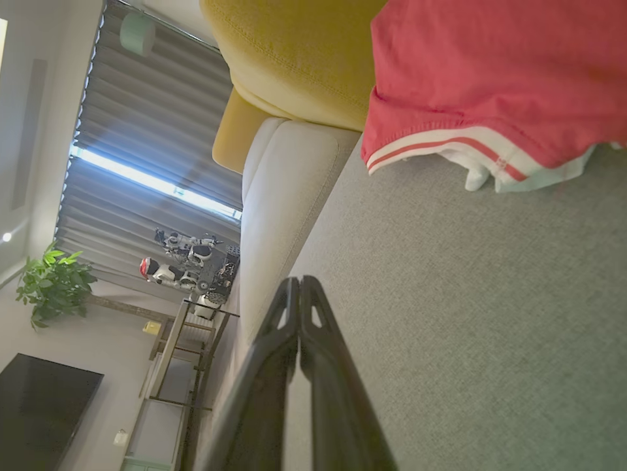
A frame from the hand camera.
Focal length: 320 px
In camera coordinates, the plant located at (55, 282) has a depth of 9.8 ft.
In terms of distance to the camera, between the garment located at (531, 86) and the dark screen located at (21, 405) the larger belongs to the dark screen.
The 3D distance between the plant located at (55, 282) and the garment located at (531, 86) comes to 12.8 ft.
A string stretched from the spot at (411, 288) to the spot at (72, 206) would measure 14.3 ft.
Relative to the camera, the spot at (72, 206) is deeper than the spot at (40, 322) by 2.3 ft.
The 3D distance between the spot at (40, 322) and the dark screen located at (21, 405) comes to 3.3 ft.
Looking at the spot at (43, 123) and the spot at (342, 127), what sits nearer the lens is the spot at (342, 127).
